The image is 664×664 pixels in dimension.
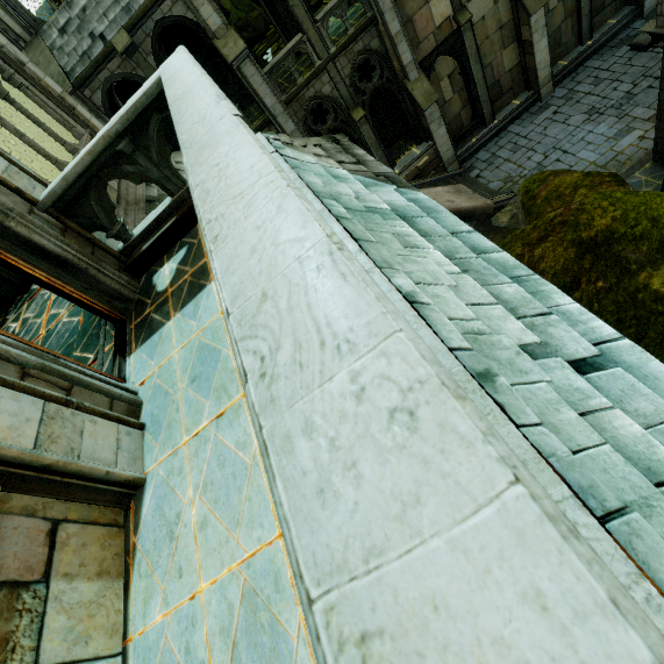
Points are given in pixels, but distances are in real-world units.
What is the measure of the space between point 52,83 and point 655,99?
2262 cm

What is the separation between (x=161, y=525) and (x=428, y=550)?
105 inches

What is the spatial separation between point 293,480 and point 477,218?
16.7 feet

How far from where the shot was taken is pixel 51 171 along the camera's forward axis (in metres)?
5.53

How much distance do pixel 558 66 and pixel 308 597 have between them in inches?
1075

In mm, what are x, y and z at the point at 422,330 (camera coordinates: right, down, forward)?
(512, -6, 2109)

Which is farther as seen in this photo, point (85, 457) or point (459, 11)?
point (459, 11)

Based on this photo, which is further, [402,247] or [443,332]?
[402,247]

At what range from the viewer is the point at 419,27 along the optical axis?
16759 millimetres

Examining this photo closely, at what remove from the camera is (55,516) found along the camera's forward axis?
2.35 metres

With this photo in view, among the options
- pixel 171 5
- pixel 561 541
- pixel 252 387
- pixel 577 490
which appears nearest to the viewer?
pixel 561 541

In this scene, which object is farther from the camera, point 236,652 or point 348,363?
point 236,652

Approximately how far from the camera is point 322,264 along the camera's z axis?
86 cm

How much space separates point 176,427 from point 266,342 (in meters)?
2.51

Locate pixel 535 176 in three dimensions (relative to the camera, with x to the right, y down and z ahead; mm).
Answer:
(3886, -2974, 7159)

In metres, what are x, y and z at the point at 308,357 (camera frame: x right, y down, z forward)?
(-0.05, 0.05, 0.74)

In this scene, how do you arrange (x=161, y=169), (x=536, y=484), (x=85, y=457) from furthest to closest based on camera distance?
(x=161, y=169)
(x=85, y=457)
(x=536, y=484)

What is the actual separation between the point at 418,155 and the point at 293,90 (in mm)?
7378

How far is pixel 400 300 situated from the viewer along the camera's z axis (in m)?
2.30

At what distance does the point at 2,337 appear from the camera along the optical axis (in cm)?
274

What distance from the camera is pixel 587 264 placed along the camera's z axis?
457cm

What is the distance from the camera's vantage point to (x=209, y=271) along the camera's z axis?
3.92 meters

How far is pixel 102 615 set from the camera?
2.21 metres
